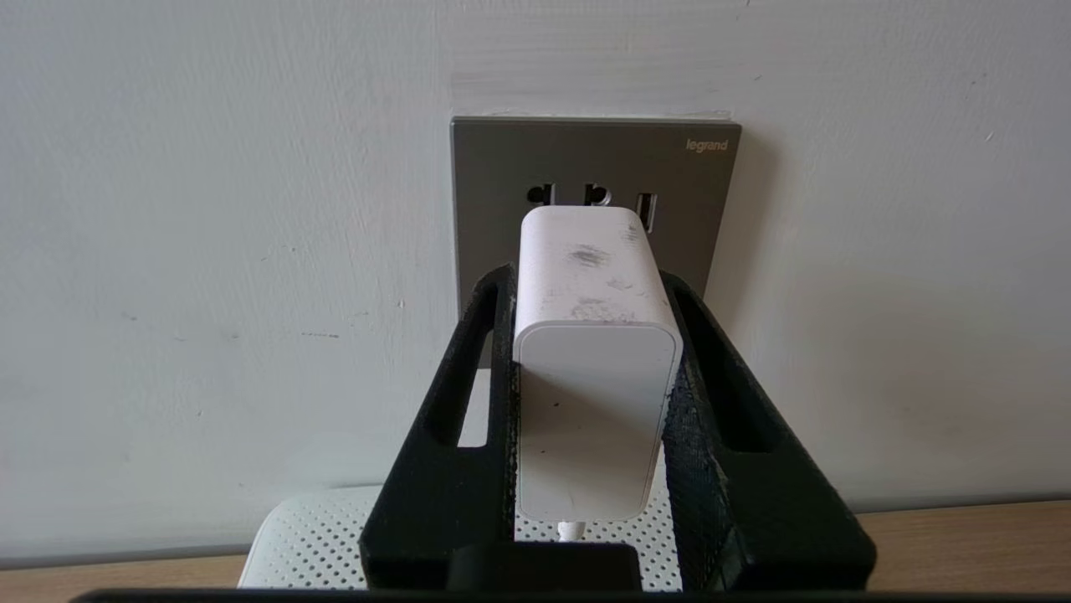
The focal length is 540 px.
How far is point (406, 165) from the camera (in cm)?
16.8
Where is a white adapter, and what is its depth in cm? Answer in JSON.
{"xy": [594, 377], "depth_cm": 10.0}
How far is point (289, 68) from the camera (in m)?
0.151
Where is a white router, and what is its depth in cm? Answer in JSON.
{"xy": [310, 544], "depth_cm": 21.5}
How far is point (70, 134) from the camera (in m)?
0.156
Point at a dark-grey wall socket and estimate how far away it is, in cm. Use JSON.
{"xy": [502, 168], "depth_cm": 16.3}
